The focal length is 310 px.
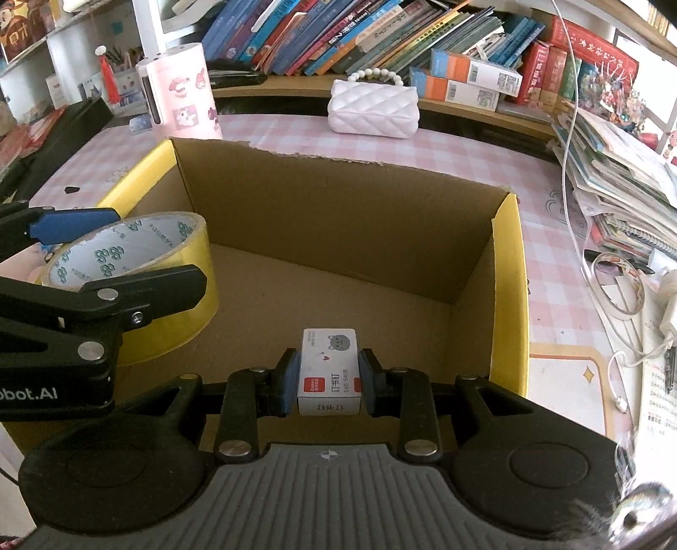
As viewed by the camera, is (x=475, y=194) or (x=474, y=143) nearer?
(x=475, y=194)

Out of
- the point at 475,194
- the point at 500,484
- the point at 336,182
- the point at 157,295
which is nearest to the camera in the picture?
the point at 500,484

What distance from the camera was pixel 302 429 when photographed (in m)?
0.189

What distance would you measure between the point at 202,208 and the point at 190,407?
0.211 metres

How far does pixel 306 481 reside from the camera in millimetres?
48

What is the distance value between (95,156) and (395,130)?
0.529 m

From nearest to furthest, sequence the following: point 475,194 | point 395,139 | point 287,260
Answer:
1. point 475,194
2. point 287,260
3. point 395,139

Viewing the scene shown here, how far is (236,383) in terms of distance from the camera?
84 millimetres

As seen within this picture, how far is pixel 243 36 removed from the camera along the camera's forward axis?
42.5 cm

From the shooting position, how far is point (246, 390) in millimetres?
80

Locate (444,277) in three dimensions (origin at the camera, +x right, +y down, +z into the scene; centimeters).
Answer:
(8.5, -0.3, 21.9)

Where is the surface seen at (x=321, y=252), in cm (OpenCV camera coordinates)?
(-0.5, -2.2, 24.3)

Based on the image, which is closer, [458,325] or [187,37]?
[458,325]

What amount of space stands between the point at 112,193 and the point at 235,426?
17.8 cm

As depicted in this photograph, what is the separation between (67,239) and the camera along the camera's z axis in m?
0.133

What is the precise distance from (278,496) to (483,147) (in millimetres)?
499

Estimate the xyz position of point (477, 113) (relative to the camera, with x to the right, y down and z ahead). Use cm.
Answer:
(23.4, -26.4, 40.5)

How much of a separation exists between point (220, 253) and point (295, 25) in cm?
42.2

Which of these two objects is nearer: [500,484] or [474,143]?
[500,484]

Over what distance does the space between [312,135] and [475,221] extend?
12.30 inches

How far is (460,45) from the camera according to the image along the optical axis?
37.0 centimetres

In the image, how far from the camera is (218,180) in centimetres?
21.2

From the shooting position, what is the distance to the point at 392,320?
0.781 feet
